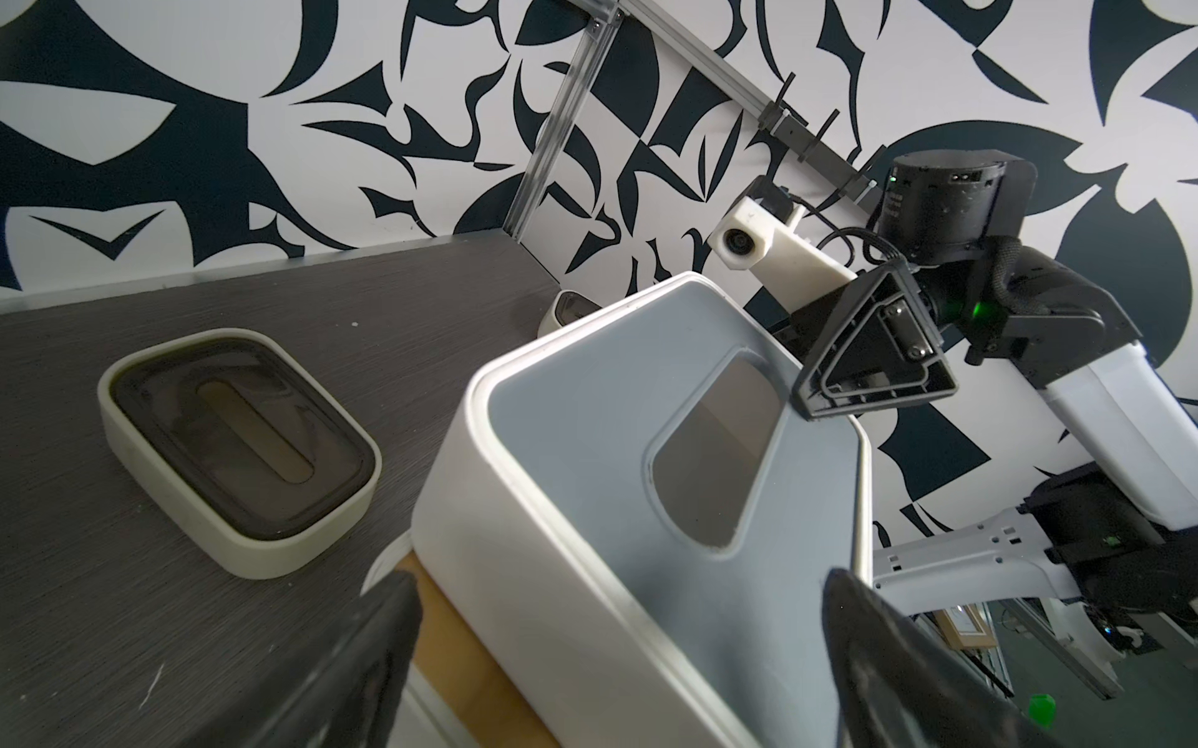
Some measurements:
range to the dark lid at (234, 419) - 341 mm
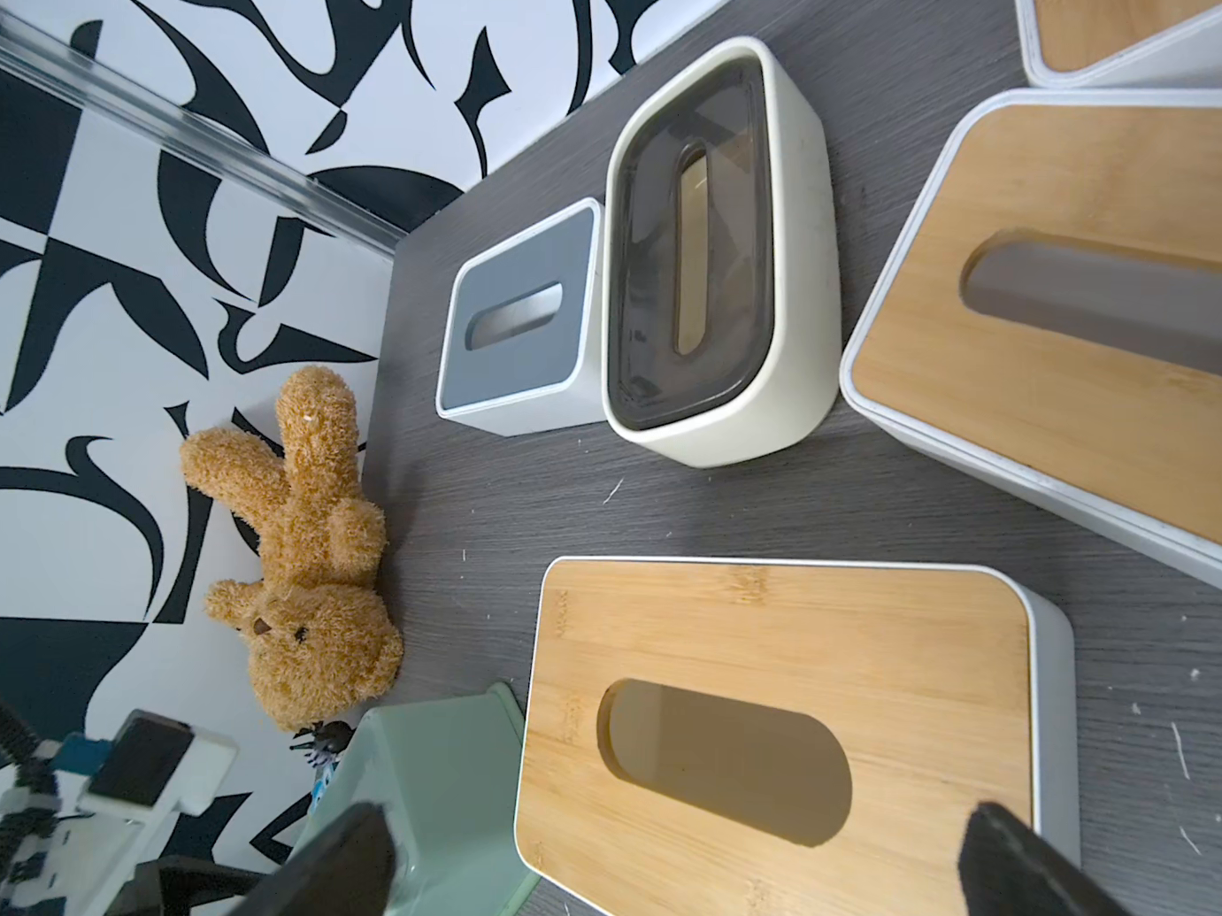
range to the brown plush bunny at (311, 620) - 544 mm
